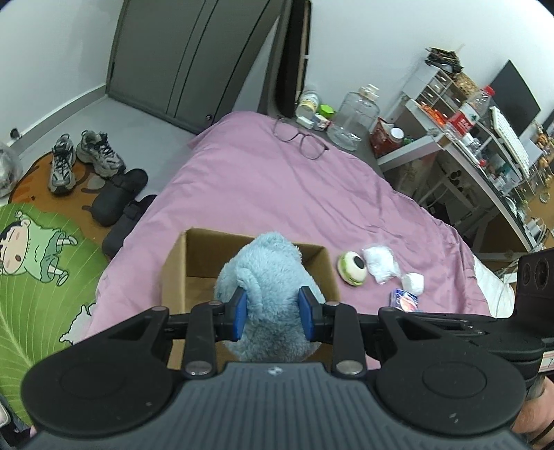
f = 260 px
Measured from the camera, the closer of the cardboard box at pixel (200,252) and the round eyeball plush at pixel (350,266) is the cardboard box.
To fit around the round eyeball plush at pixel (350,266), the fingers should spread 5.6 centimetres.
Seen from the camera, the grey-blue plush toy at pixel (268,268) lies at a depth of 14.9 centimetres.
